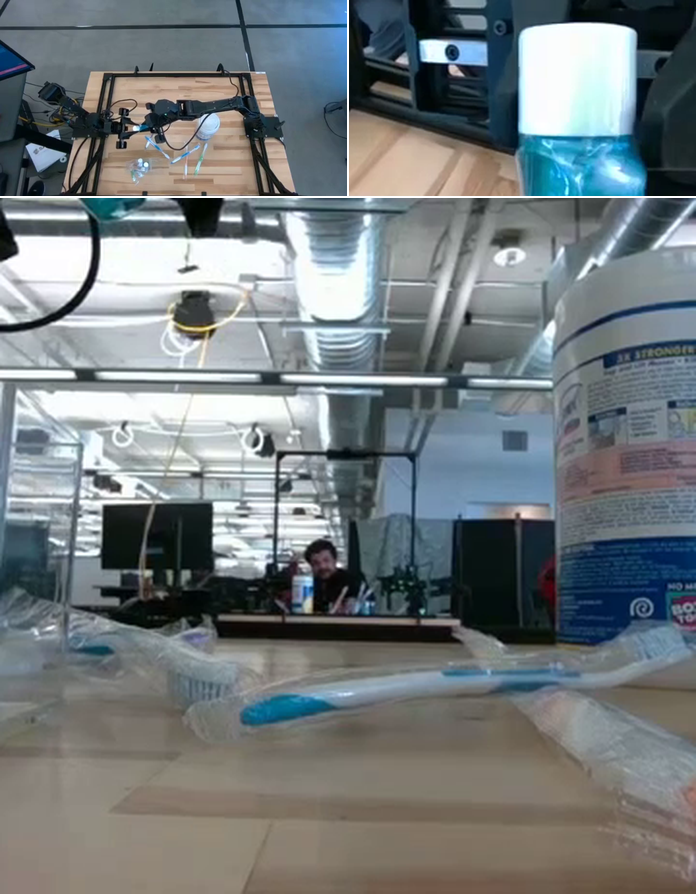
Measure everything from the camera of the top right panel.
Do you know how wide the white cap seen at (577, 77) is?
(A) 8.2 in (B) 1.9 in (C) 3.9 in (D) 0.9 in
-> D
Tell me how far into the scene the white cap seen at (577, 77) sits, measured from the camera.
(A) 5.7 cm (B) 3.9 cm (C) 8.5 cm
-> C
